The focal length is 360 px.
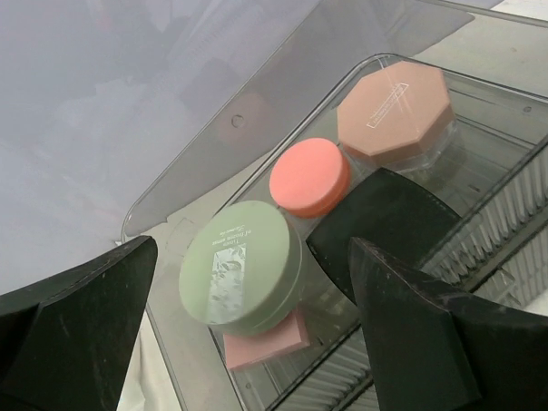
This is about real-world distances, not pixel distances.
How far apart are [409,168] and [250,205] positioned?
0.093m

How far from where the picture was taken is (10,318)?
0.215 feet

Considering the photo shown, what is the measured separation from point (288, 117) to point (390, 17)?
97 millimetres

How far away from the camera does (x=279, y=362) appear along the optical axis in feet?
0.646

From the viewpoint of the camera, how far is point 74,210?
45.3 centimetres

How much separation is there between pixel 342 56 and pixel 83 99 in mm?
269

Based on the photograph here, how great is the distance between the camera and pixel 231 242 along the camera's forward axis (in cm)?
21.0

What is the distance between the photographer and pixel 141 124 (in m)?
0.396

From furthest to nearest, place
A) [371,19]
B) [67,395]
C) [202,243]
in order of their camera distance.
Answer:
[371,19]
[202,243]
[67,395]

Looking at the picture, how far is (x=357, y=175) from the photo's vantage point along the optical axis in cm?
21.5

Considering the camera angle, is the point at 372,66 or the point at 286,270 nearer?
the point at 286,270

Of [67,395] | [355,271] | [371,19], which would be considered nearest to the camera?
[67,395]

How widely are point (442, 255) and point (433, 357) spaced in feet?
0.243

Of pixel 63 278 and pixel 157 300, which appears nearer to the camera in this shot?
pixel 63 278

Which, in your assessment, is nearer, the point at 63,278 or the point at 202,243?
the point at 63,278

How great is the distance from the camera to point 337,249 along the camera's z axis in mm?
192

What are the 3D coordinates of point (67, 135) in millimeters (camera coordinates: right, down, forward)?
(-234, -79, 394)

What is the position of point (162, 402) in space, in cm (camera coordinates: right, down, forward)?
(-11.9, 21.1, 37.5)

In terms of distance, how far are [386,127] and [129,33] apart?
0.260 meters

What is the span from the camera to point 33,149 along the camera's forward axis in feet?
1.303

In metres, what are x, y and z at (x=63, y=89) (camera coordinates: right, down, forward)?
(-0.214, -0.119, 0.354)

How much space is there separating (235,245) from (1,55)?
0.301m

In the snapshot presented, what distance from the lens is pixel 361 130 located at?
20.9 centimetres
